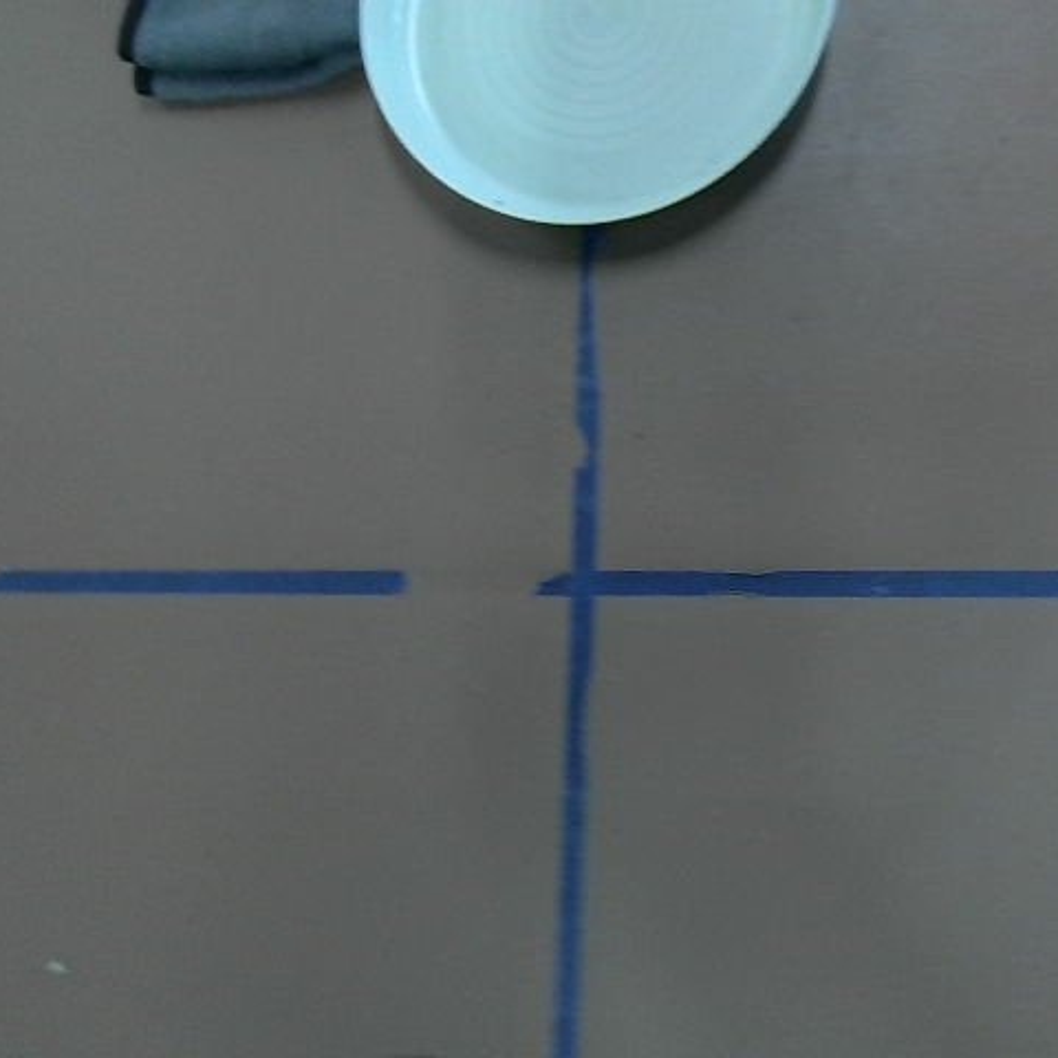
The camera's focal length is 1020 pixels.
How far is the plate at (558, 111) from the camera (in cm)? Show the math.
True size ~ 16.1 cm
Edges: (382, 112), (787, 112)
Apparent size = 787 - 382 = 405 px
Distance = focal length * true size / apparent size = 1020 * 16.1 / 405 = 40.5 cm
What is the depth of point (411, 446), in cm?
41.1
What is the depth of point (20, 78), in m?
0.450
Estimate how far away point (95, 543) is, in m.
0.430
